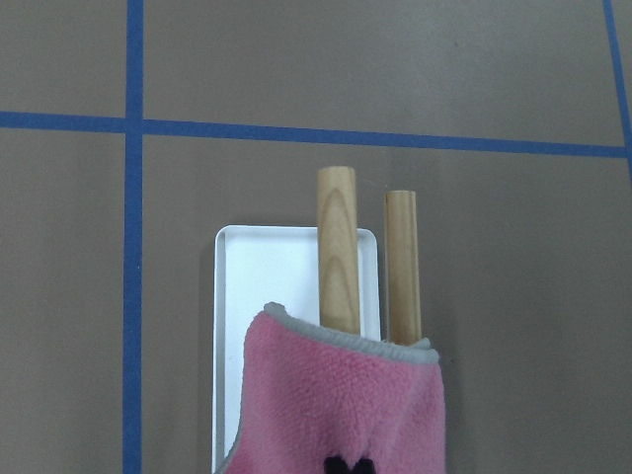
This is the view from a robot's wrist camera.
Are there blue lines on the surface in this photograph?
Yes, blue lines run across the surface.

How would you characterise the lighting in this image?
The lighting is rather dim and subdued.

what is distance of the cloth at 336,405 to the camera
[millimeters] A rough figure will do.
140 mm.

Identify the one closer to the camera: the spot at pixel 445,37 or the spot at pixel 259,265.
The spot at pixel 259,265.

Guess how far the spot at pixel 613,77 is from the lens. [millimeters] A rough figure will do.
404 mm.

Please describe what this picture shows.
A pink cloth partly covers a white tray and two light wooden sticks on a greyish-brown surface marked with blue lines.

